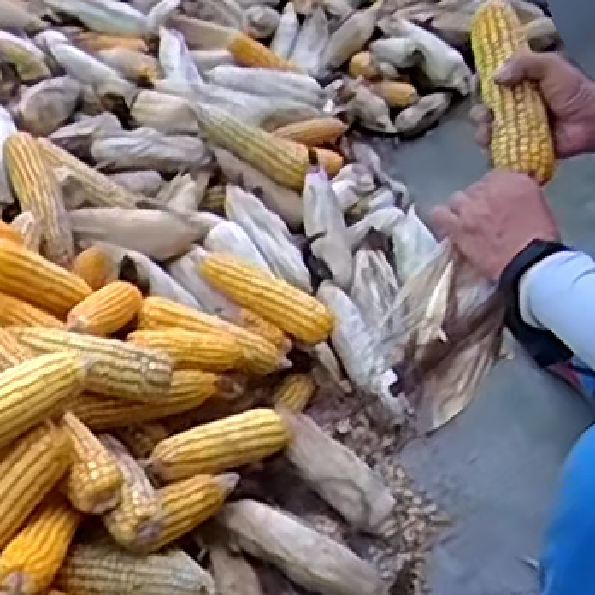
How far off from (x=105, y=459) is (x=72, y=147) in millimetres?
592

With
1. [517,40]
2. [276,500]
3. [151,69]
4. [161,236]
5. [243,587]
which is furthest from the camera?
[151,69]

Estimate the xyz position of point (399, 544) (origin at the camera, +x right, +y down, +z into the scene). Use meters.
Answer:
(0.110, 0.268, 1.038)

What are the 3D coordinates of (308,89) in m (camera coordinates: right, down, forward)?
(0.019, -0.342, 1.590)

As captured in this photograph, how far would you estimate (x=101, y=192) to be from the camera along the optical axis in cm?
120.7

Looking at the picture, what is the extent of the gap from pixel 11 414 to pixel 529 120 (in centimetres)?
49.8

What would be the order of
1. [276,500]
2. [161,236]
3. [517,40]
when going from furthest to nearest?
[161,236] > [276,500] > [517,40]

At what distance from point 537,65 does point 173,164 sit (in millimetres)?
621

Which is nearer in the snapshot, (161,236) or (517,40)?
(517,40)

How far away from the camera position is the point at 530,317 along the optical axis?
72.7cm

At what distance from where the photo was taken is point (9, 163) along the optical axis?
1.16m

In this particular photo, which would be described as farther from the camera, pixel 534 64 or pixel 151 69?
pixel 151 69

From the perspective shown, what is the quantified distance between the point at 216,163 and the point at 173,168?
74mm

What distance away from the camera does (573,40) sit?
222.0cm

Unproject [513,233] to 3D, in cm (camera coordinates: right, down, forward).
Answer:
(17.5, -5.2, 77.6)

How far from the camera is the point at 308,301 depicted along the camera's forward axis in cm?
112.8

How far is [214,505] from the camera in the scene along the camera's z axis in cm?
94.5

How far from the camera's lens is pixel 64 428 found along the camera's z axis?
2.804 ft

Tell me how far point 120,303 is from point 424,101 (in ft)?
2.71

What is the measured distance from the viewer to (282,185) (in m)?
1.37

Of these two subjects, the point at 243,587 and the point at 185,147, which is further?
the point at 185,147

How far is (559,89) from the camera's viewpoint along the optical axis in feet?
2.68

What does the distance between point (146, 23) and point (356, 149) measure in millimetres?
417
